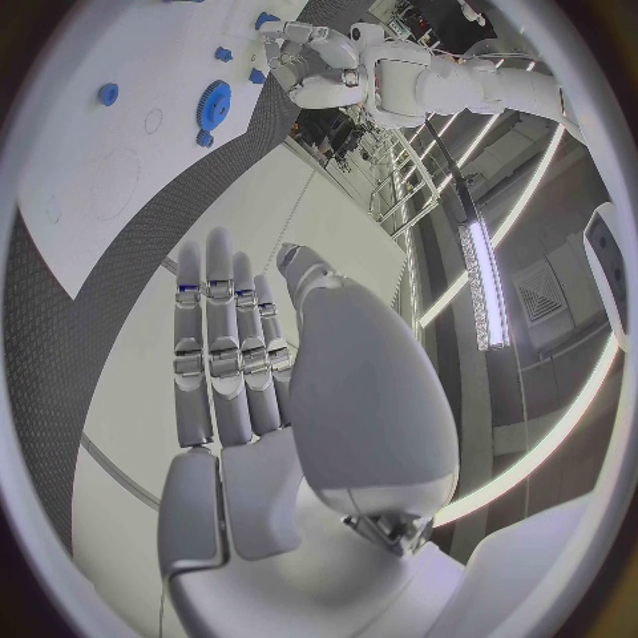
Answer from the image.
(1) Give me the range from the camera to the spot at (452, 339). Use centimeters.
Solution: 190.6
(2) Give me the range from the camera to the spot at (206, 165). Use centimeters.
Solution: 26.4
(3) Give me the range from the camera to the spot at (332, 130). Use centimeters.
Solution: 141.5
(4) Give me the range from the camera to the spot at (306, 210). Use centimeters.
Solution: 123.9
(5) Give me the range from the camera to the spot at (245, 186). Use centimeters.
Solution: 106.9
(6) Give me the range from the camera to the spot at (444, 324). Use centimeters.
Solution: 206.1
